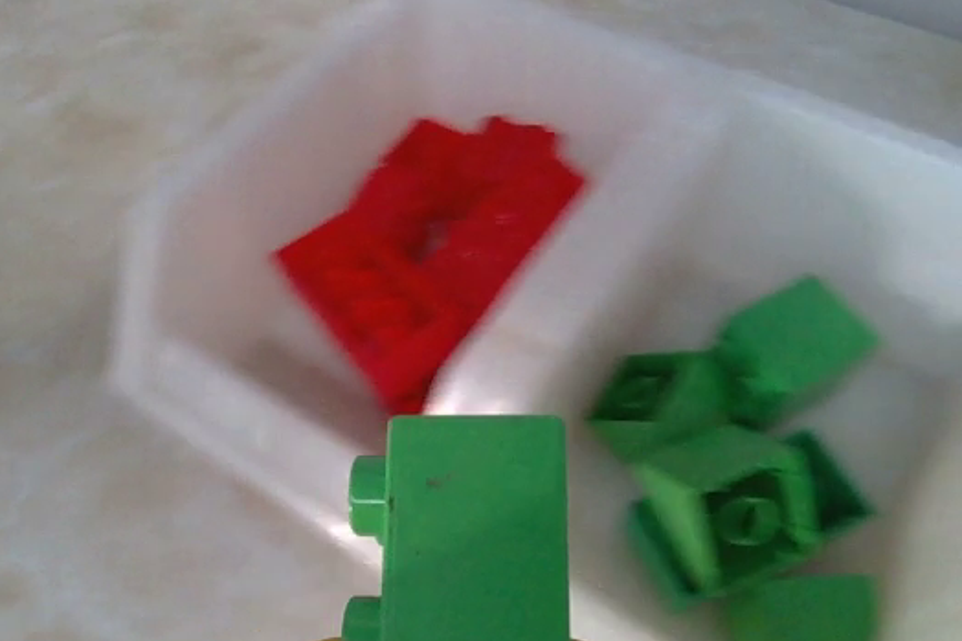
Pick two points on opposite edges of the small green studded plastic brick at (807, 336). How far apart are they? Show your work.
Physical span ~ 4.4 cm
Edge pixels: (732, 382), (850, 311)
Span in the image = sqrt((850 - 732)**2 + (382 - 311)**2) = 138 px
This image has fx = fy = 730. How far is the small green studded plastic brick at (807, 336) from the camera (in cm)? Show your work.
Depth = focal length * physical span / span in the image = 730 * 4.4 / 138 = 23.3 cm
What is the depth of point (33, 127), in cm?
34.9
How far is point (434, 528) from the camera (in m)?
0.08
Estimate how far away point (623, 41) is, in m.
0.24
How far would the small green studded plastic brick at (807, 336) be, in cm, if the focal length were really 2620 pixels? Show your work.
Depth = focal length * physical span / span in the image = 2620 * 4.4 / 138 = 83.5 cm
